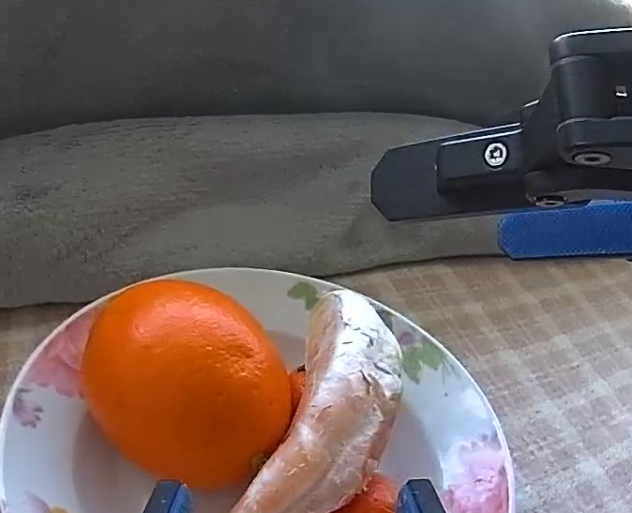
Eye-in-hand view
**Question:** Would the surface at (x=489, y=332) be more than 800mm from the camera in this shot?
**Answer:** nope

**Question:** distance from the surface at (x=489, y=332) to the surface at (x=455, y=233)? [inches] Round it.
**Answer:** 3

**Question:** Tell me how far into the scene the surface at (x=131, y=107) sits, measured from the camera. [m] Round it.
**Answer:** 0.28

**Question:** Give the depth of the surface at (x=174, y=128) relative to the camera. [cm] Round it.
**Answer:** 28

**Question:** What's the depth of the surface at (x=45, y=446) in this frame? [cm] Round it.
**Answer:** 17

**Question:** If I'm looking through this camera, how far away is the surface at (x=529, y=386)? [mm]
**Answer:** 283

